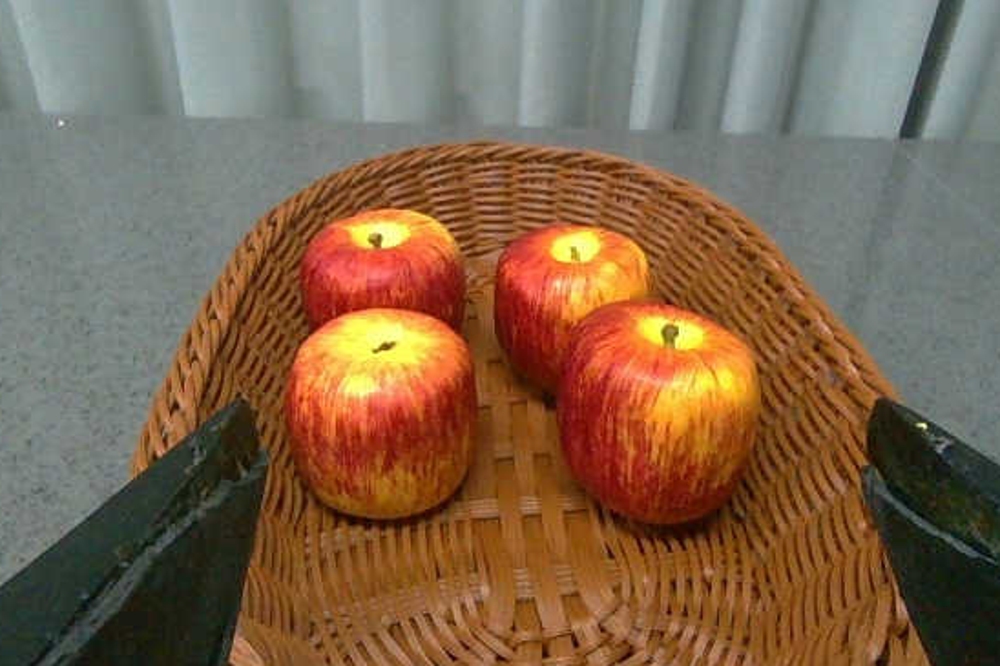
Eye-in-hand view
After going 100 mm forward, am I still short of the apple basket at (517, 582)?
=> nope
Going by the picture from the wrist, should the gripper shift up or shift down to point at the apple basket at (517, 582)?
=> down
